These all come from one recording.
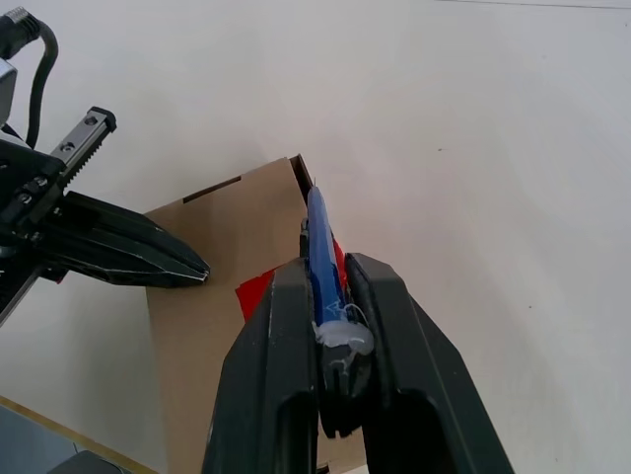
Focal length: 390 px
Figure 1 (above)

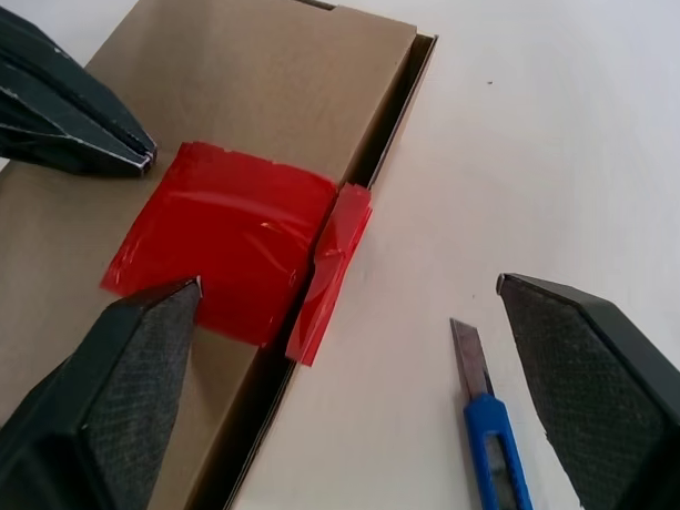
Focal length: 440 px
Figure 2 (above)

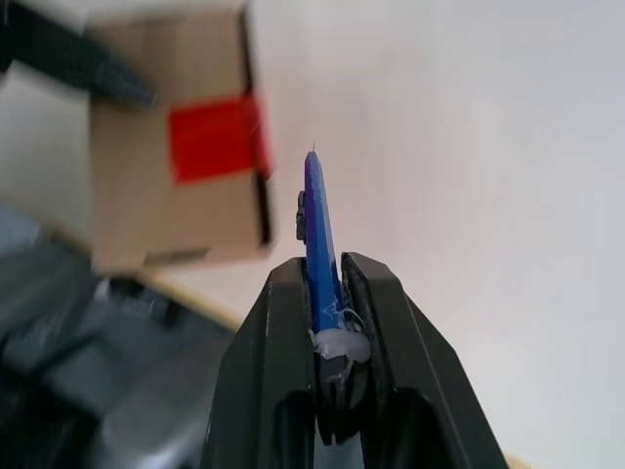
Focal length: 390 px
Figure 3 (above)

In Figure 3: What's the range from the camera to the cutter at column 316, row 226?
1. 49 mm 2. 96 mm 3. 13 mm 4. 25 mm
2. 96 mm
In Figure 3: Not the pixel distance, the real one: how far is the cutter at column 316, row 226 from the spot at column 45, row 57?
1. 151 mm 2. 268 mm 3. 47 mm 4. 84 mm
1. 151 mm
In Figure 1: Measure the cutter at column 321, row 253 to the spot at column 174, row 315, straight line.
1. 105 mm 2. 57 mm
1. 105 mm
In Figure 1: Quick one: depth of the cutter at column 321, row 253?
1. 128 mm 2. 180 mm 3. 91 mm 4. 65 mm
3. 91 mm
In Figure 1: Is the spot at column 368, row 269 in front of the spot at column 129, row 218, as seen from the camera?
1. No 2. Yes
2. Yes
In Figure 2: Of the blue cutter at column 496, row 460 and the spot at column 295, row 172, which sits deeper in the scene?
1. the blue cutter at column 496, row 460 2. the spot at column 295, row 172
1. the blue cutter at column 496, row 460
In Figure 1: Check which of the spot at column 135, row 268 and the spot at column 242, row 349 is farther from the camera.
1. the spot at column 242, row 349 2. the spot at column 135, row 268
2. the spot at column 135, row 268
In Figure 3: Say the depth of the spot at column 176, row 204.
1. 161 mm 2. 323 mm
1. 161 mm
